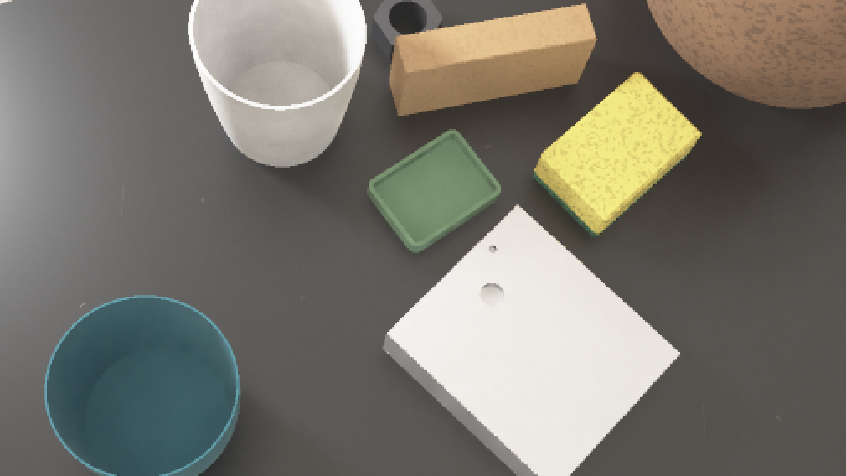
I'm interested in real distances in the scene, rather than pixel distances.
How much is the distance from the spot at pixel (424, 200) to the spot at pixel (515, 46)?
10.8 centimetres

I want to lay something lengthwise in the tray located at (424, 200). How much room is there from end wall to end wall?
6.4 centimetres

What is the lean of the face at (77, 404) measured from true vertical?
12 deg

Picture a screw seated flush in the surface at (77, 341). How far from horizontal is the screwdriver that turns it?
2 deg

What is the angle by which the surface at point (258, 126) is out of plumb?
5 deg

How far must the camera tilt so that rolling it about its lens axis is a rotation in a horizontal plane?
21 deg

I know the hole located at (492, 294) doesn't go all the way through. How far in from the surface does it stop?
0.6 centimetres

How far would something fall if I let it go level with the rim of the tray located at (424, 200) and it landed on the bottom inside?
0.8 centimetres

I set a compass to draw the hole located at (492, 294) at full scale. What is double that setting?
1.5 centimetres

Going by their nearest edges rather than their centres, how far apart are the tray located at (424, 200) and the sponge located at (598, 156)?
2.5 centimetres

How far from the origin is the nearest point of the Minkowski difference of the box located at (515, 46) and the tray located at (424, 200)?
2.0 centimetres

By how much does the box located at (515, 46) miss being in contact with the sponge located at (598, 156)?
2.6 centimetres

